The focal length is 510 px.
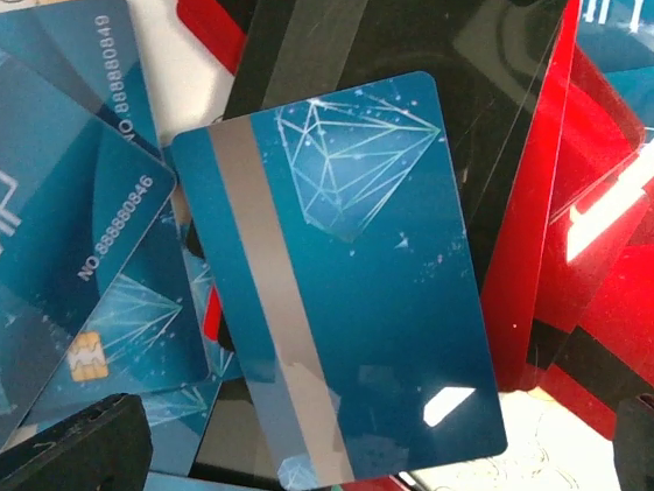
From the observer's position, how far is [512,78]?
93 mm

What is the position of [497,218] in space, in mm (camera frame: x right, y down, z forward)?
(35, -6, 102)

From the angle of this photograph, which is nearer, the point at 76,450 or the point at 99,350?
the point at 76,450

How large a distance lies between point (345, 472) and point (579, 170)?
8.4 cm

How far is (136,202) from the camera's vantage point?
4.39 inches

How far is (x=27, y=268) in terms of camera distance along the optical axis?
0.116 metres

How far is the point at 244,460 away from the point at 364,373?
39mm

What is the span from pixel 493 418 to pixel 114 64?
0.110m

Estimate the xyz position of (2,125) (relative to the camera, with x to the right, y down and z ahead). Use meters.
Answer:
(-0.067, -0.025, 0.111)

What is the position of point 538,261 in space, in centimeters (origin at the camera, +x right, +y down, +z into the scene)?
(4.5, 0.4, 10.4)

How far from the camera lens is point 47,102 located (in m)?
0.110

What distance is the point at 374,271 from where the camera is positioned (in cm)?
10.2

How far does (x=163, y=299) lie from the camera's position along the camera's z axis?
11.5 cm

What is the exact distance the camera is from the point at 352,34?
93 mm

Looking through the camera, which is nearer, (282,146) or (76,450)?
(76,450)

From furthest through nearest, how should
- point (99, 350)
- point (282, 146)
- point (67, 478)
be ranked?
point (99, 350), point (282, 146), point (67, 478)

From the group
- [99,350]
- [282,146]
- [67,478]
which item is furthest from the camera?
[99,350]

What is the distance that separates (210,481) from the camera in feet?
0.406

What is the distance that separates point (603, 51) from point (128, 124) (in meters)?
0.098

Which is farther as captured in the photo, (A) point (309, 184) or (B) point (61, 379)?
(B) point (61, 379)

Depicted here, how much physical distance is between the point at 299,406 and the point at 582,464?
7.3cm

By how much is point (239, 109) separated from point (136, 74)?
0.025 meters

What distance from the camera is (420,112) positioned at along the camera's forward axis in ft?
0.308
